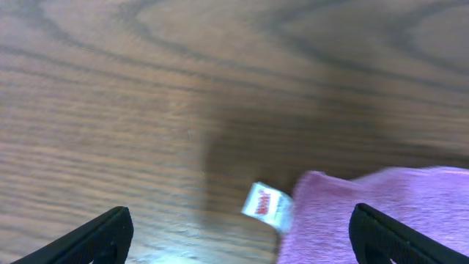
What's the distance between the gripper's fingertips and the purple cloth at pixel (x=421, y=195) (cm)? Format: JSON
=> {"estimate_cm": 12.7}
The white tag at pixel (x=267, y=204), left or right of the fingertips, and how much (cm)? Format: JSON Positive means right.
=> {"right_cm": 2.1}
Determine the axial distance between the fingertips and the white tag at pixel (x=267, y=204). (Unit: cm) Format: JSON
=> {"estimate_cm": 4.5}
